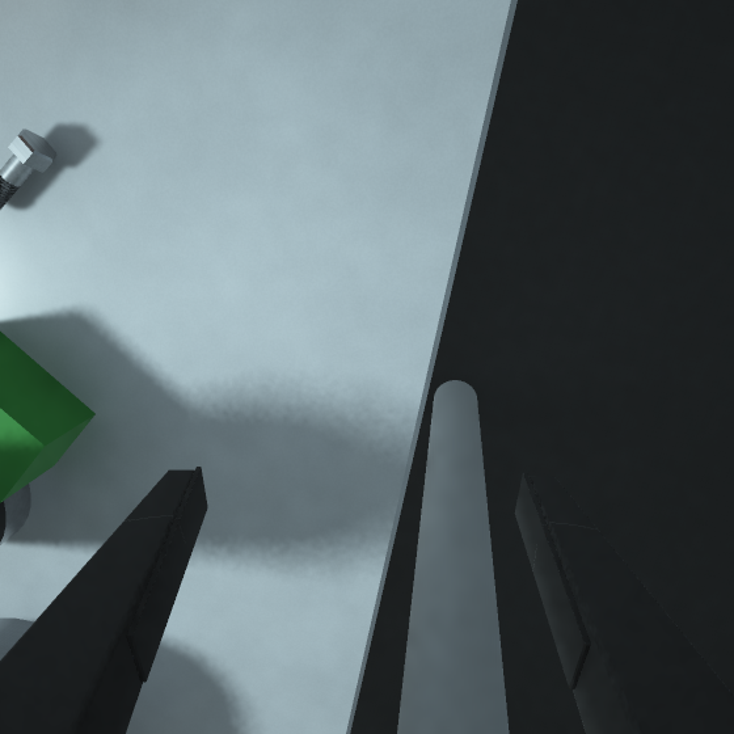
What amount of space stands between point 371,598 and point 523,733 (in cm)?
148.1

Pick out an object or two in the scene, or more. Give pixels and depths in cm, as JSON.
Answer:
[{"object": "bolt", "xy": [24, 163], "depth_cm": 19.3}]

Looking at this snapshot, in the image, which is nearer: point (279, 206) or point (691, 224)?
point (279, 206)

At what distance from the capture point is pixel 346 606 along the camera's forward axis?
0.24 m

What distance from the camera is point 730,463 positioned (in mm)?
1117

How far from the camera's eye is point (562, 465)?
1173 mm

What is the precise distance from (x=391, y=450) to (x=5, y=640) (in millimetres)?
211

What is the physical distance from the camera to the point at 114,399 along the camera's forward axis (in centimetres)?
23.1

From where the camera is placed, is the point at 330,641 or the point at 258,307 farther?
the point at 330,641

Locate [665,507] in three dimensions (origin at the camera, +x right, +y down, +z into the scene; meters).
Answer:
(0.624, 0.295, 1.167)

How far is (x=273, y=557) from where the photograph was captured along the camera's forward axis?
0.797 ft

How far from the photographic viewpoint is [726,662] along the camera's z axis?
125.7 centimetres

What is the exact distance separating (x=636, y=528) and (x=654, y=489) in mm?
100

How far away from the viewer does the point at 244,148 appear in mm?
192

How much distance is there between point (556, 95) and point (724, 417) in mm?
691

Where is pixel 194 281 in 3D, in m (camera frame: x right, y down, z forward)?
(-0.065, -0.032, 0.209)

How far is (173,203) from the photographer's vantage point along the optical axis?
202 mm

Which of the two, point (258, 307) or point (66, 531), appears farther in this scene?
point (66, 531)
